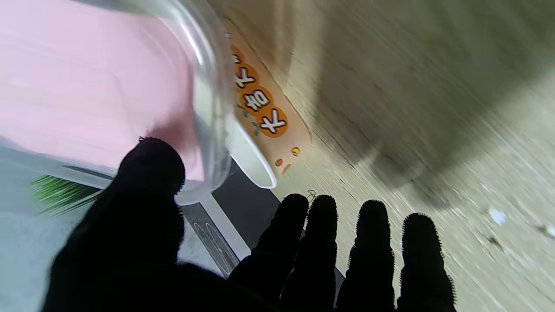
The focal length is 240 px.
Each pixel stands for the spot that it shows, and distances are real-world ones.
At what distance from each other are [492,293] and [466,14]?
15.8 cm

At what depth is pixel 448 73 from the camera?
0.090 m

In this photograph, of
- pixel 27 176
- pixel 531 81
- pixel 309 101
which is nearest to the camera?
pixel 531 81

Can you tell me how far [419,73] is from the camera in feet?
0.320

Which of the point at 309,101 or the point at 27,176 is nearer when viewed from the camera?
the point at 309,101

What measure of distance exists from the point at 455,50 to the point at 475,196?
7.0cm

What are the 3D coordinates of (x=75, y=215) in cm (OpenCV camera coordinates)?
(-38.9, 10.7, 43.5)

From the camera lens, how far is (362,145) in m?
0.152

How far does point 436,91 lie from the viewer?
0.318ft

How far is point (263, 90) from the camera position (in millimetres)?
197

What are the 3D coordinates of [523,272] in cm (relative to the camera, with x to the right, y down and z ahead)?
(11.9, 5.7, 11.5)

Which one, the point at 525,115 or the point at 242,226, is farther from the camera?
the point at 242,226

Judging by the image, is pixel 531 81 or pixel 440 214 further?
pixel 440 214

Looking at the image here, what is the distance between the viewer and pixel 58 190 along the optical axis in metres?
0.440

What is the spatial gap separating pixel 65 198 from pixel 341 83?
1.815 feet

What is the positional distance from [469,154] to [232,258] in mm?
465

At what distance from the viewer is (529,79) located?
7.3 cm

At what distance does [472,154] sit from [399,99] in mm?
39

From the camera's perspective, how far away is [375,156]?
14.9 centimetres

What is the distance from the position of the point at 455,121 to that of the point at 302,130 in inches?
4.36

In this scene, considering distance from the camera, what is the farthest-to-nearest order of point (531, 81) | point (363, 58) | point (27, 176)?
point (27, 176), point (363, 58), point (531, 81)

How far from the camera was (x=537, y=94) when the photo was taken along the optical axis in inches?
2.88

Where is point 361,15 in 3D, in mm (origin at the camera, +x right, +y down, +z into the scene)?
(33, -61, 101)
